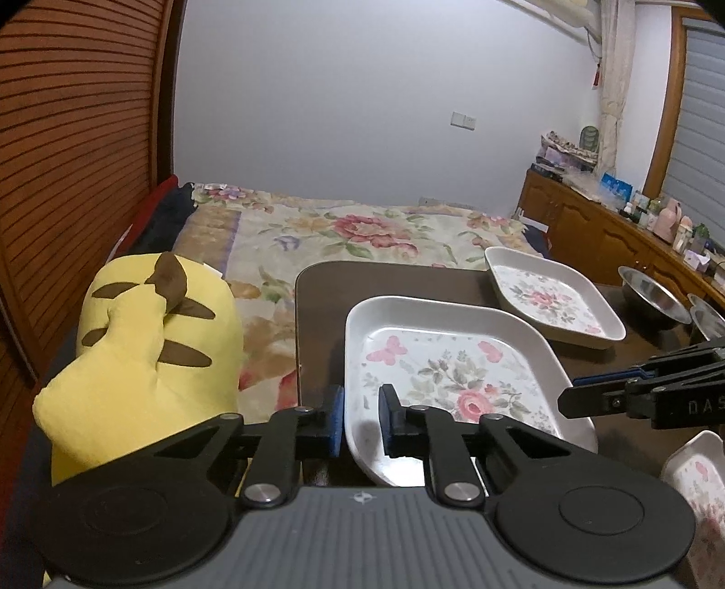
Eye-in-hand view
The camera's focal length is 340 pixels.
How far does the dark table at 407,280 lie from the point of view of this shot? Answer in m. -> 0.314 m
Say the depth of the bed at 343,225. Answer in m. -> 1.138 m
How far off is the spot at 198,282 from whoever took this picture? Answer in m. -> 0.398 m
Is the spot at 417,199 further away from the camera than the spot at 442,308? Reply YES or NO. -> YES
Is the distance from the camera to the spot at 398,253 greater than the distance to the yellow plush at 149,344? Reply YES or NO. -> YES
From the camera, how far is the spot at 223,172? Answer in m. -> 1.882 m
